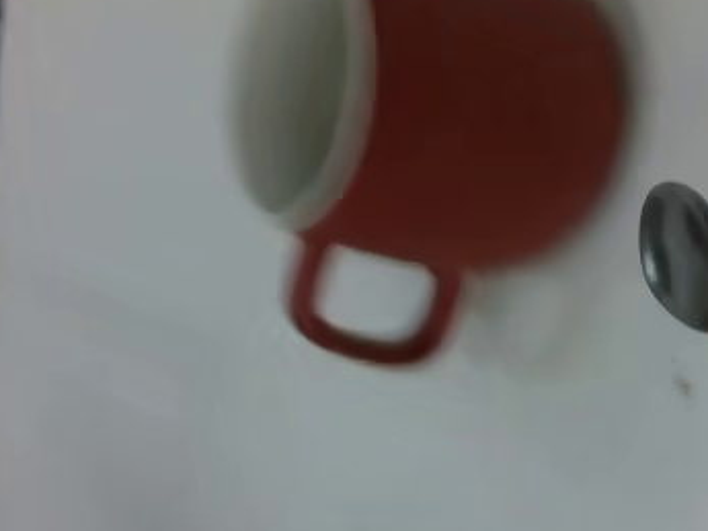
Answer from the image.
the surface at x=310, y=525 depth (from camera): 48.4 centimeters
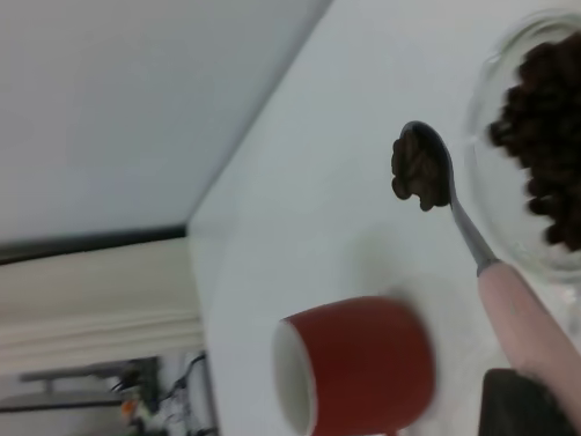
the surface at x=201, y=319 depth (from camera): 102.8 centimeters
